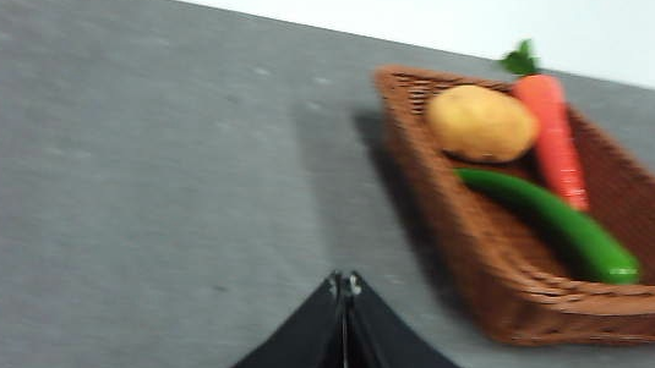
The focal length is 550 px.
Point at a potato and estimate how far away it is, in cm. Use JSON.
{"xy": [480, 125], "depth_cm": 44.7}
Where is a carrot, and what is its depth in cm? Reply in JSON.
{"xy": [538, 91], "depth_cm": 48.8}
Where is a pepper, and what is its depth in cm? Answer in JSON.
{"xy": [600, 257], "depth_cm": 34.0}
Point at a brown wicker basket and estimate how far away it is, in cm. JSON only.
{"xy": [524, 296], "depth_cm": 26.3}
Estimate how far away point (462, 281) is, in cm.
33.2
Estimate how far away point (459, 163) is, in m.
0.47
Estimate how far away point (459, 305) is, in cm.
33.4
